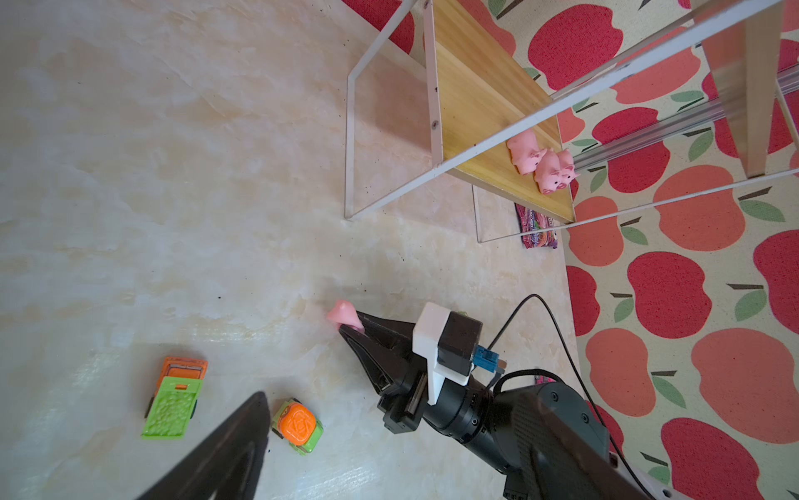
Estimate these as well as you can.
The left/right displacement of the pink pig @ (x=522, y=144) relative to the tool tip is 14.6 centimetres to the right.
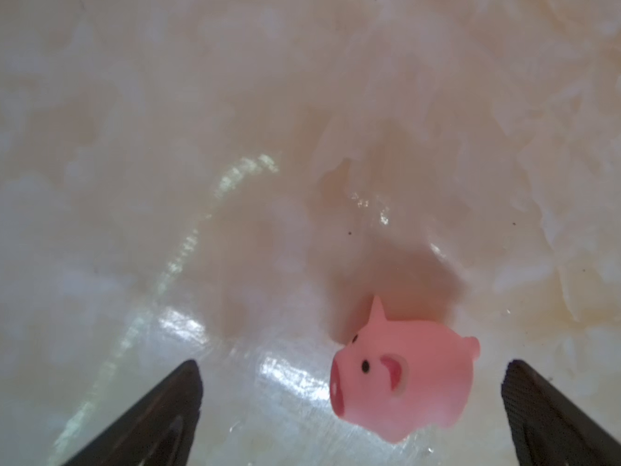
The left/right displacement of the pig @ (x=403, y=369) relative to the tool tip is 1.5 centimetres to the right.
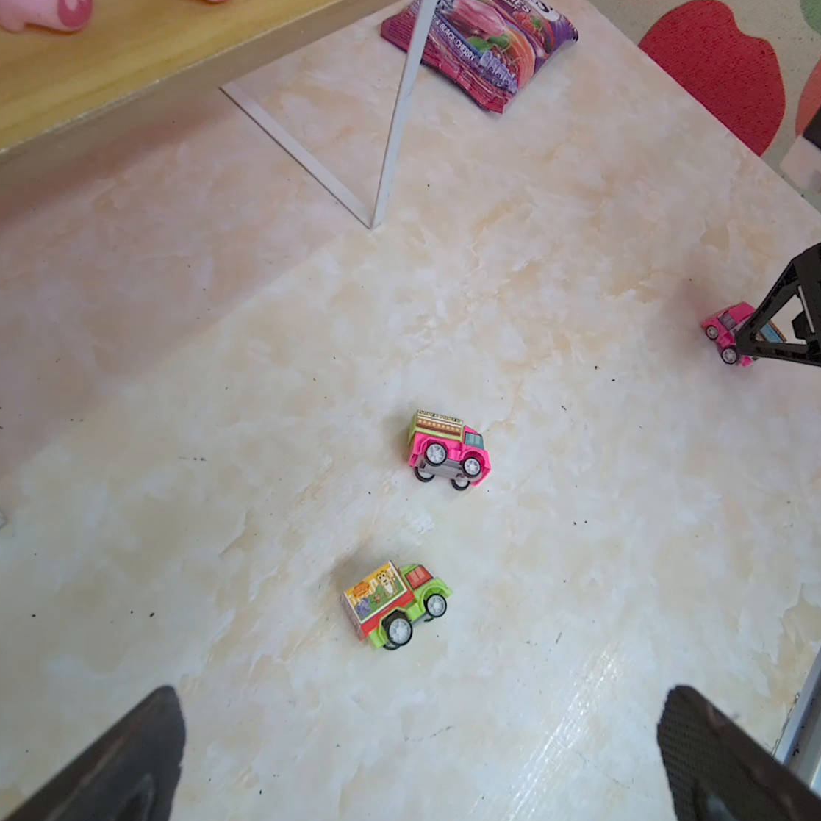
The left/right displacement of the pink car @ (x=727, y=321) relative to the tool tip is 24.1 centimetres to the right.
